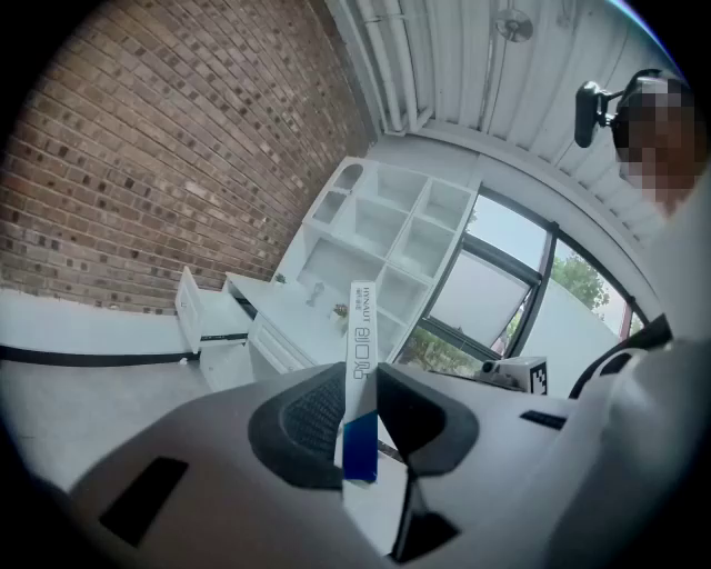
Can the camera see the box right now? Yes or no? yes
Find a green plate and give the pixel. The camera can't see the green plate from here.
